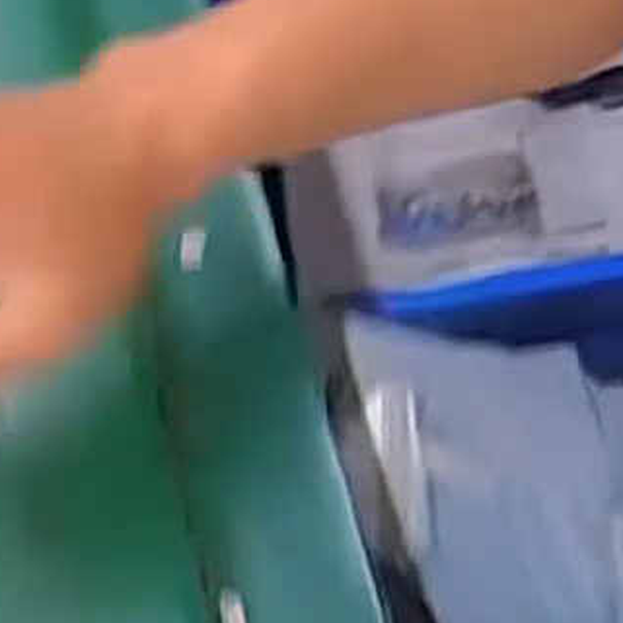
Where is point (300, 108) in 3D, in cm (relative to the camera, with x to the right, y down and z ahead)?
(-0.3, -6.1, 43.1)

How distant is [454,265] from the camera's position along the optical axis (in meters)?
1.125

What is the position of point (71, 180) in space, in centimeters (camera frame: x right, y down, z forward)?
(-6.1, -3.3, 36.5)

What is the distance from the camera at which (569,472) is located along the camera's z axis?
2.049 ft

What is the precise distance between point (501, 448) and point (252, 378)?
150mm

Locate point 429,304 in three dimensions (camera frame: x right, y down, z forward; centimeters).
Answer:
(8.1, -0.5, 100.7)

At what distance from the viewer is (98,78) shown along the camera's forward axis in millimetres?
402

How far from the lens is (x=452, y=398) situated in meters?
0.645

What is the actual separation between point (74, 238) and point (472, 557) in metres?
0.316

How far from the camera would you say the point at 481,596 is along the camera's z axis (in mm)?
623

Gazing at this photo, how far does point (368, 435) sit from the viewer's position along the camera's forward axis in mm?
626

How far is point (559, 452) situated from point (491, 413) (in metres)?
0.034

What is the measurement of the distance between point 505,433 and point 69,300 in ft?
1.013

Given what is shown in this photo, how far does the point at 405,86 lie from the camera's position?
44.9cm

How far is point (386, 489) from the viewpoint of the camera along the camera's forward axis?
2.039ft

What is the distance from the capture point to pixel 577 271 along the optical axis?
102.3 cm
